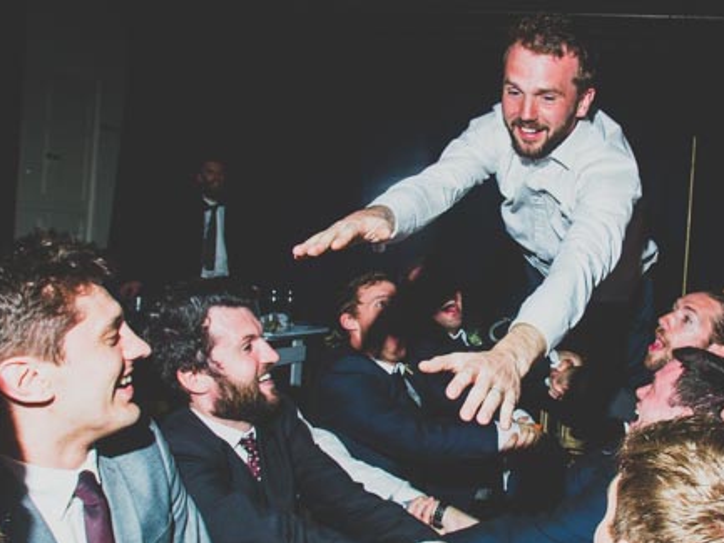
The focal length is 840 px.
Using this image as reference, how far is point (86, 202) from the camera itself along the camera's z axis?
8038 mm

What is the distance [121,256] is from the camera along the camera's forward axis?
24.8 ft

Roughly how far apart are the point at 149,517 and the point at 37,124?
619 cm

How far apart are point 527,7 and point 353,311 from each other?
345 cm

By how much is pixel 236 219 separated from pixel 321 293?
3.24 ft

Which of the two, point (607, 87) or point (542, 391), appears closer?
point (542, 391)

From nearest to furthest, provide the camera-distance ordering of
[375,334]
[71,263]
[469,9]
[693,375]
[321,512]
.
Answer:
[71,263], [693,375], [321,512], [375,334], [469,9]

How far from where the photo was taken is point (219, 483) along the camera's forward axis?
243 cm

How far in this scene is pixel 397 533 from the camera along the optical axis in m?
2.77

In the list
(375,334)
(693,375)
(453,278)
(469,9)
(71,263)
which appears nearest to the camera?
(71,263)

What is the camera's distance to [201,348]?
2.58 meters

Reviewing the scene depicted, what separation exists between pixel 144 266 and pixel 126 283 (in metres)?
1.09

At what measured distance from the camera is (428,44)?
6.09m

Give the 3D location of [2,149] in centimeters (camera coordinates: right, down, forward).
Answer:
(-254, -89, 677)

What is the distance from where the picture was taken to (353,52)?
639cm

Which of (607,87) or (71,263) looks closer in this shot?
(71,263)

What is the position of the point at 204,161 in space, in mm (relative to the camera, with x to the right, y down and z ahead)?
(-1254, -923, 7413)

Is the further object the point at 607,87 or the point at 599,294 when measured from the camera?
the point at 607,87

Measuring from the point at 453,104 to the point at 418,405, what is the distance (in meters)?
3.01

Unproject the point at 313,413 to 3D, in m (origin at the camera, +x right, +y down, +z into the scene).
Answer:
(-0.20, 0.65, 3.92)

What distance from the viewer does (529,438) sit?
11.1ft

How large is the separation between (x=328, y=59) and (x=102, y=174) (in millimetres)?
2611

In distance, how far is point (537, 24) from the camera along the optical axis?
7.69 ft
